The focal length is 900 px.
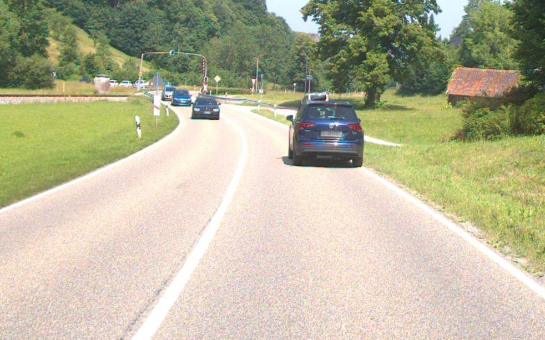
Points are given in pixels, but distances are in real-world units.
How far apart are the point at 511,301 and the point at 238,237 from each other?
166 inches

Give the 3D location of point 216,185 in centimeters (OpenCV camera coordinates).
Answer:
(-106, 28, 1748)

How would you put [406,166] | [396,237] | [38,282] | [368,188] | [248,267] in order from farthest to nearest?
[406,166] > [368,188] > [396,237] > [248,267] > [38,282]

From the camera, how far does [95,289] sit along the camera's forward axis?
771 centimetres

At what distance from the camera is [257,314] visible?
22.4 ft

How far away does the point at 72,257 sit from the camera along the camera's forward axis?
30.4ft

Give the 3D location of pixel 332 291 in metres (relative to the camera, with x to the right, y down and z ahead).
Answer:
(0.50, 0.96, 7.50)

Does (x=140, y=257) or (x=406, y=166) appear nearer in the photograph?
(x=140, y=257)

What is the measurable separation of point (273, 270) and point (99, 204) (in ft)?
19.7

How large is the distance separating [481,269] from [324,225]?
137 inches

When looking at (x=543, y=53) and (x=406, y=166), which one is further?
(x=543, y=53)

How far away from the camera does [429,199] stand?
15.3 m

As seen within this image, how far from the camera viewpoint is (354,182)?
60.4 ft

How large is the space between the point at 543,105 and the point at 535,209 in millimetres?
17716

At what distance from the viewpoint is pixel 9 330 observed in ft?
20.9

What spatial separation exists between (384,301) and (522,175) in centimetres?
891

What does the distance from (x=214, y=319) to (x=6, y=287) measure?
2.13 metres

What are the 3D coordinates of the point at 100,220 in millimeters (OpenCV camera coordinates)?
(-2239, 624, 12132)

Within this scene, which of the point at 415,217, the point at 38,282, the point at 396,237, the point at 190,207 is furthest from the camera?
the point at 190,207

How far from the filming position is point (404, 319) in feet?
21.8

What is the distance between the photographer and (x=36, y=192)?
51.3 ft

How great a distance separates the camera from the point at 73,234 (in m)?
10.9

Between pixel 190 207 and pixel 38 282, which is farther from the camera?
pixel 190 207
